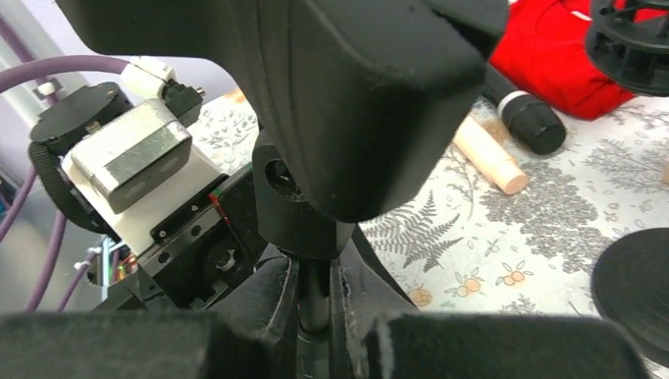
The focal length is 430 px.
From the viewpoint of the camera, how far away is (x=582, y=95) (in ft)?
1.435

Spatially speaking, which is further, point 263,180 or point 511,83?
point 511,83

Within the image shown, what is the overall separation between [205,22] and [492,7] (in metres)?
0.053

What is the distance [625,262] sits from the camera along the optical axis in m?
0.319

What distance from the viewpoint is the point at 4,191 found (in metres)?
0.660

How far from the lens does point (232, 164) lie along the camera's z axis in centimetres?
56.9

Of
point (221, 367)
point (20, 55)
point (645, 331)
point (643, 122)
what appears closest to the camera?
point (221, 367)

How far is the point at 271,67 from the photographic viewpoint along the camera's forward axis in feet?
0.212

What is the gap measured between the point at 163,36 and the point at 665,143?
1.535 ft

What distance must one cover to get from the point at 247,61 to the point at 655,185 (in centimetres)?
42.2

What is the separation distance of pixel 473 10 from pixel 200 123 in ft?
2.142

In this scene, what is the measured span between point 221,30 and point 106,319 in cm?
6.3

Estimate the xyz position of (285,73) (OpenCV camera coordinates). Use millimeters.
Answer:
(-7, -17, 61)

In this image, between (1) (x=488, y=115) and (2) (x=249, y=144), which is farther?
(2) (x=249, y=144)

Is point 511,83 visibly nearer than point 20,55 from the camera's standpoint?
No

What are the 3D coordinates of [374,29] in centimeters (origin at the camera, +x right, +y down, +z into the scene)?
(0.4, -1.8, 4.7)

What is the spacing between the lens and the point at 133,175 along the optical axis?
0.540 feet

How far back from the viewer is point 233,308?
7.9cm

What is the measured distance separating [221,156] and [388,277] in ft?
1.351

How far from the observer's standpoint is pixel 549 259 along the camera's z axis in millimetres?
354

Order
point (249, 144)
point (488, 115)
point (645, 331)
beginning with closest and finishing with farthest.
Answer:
point (645, 331), point (488, 115), point (249, 144)

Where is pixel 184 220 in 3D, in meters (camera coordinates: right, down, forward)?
(-0.075, 0.015, 0.210)

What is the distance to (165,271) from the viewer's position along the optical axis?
20.1 centimetres
